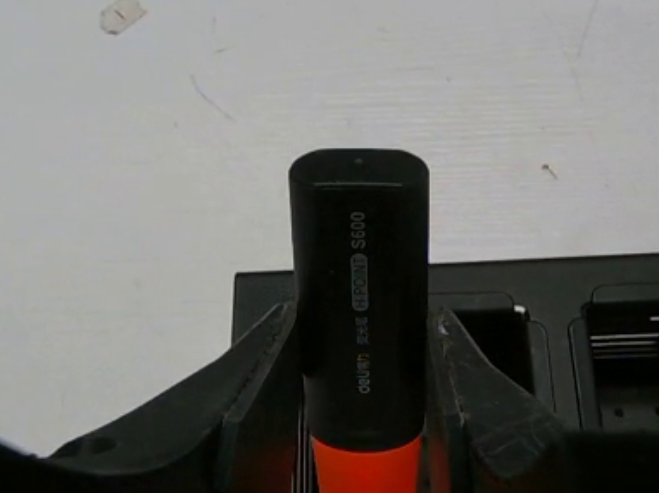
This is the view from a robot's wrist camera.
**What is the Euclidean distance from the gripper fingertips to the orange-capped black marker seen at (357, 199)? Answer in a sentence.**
The orange-capped black marker seen at (357, 199) is located 3.8 cm from the end effector's fingertips.

